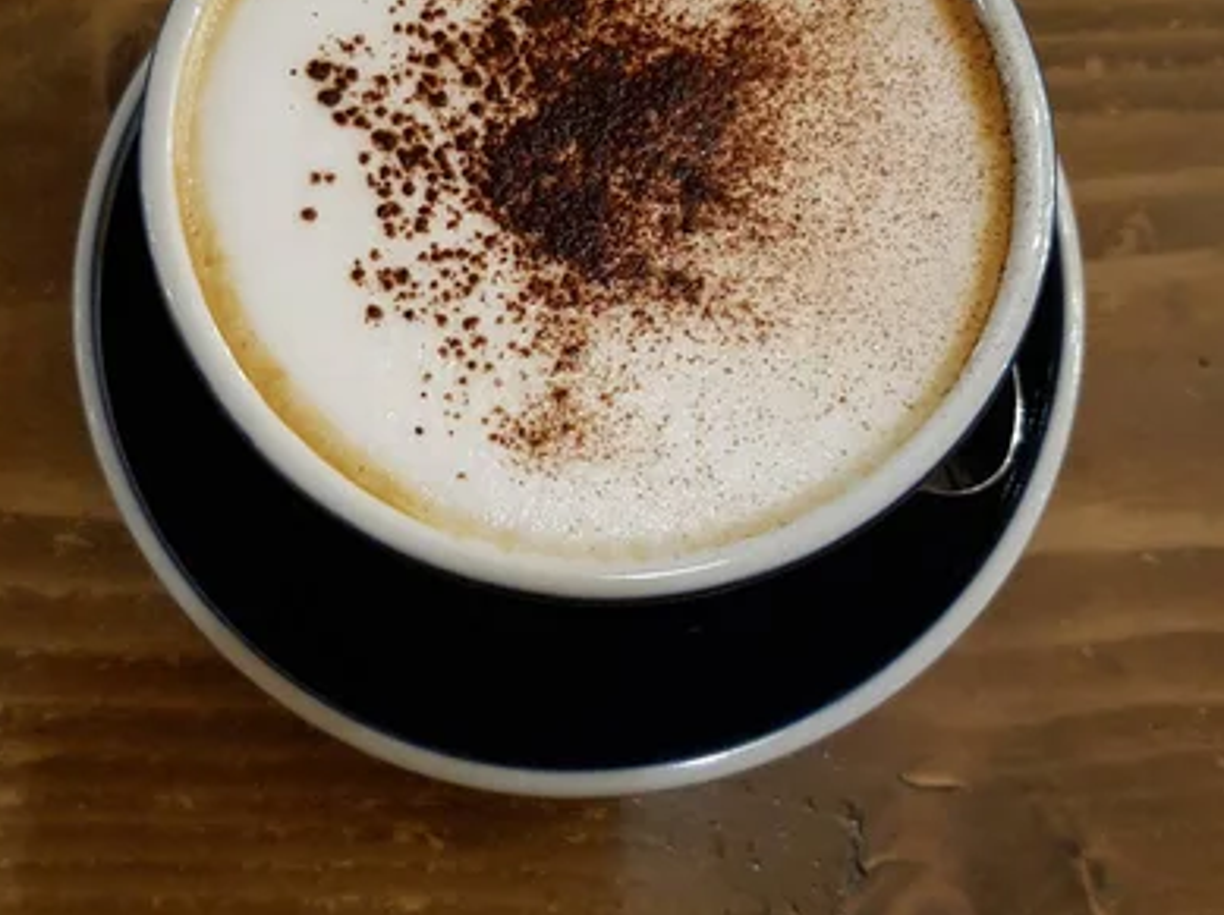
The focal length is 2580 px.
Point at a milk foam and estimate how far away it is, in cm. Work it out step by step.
Pixel: (634, 375)
Opposite edges: (199, 111), (999, 262)
Size in the image = √((999 − 199)² + (262 − 111)²) = 814 px
True size ≈ 10.4 cm
Depth = focal length × true size / size in the image = 2580 × 10.4 / 814 = 33.0 cm
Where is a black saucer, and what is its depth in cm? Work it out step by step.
Pixel: (505, 639)
Opposite edges: (127, 507), (948, 639)
Size in the image = √((948 − 127)² + (639 − 507)²) = 832 px
True size ≈ 11.0 cm
Depth = focal length × true size / size in the image = 2580 × 11.0 / 832 = 34.1 cm
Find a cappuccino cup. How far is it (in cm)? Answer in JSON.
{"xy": [589, 158], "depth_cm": 33.3}
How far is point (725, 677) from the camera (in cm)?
34.2
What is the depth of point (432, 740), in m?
0.338
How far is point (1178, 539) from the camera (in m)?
0.372
